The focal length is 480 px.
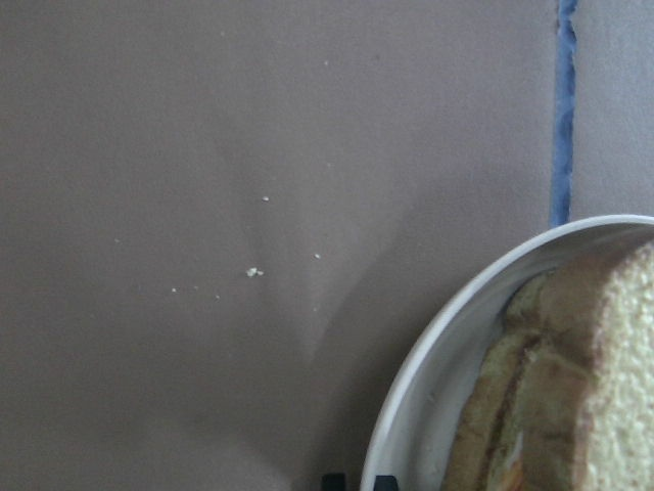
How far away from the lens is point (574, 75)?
190mm

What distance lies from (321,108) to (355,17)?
3.4 cm

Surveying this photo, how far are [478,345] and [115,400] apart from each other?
0.396 feet

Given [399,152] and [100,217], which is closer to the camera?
[100,217]

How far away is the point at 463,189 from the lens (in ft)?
0.579

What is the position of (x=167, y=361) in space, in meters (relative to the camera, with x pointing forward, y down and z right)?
(0.148, 0.035, -0.050)

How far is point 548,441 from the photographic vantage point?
0.122 meters

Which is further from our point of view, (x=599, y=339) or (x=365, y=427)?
(x=365, y=427)

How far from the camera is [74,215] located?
138 millimetres

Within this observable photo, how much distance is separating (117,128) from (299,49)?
6.3 centimetres

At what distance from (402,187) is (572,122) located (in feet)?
0.264

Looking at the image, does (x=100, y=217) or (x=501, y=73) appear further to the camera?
(x=501, y=73)

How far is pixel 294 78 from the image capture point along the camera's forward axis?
15.6 centimetres

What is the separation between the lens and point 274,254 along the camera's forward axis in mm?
156

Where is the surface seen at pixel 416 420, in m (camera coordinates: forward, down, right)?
(0.165, 0.060, 0.031)

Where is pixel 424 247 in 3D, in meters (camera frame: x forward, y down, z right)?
(0.173, 0.000, 0.035)

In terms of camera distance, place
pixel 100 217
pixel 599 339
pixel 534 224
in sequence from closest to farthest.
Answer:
pixel 599 339 < pixel 100 217 < pixel 534 224

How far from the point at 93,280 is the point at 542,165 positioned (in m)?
0.166

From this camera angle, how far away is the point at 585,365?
121mm

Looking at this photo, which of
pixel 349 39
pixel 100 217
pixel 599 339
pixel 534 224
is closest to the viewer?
pixel 599 339

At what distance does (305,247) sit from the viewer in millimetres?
159

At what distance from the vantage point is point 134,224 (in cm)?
14.3

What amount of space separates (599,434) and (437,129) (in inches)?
4.26
